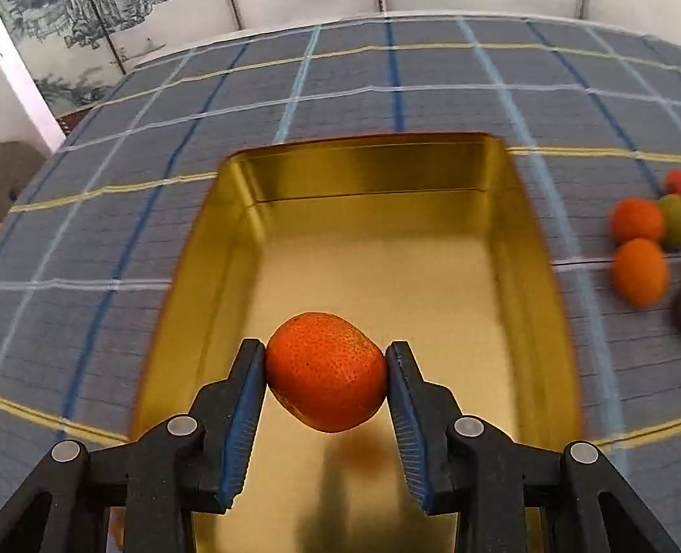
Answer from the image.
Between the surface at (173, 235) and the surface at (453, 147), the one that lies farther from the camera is the surface at (173, 235).
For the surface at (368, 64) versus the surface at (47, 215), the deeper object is the surface at (368, 64).
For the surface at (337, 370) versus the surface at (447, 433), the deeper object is the surface at (337, 370).
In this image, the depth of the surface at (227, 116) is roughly 419 millimetres.
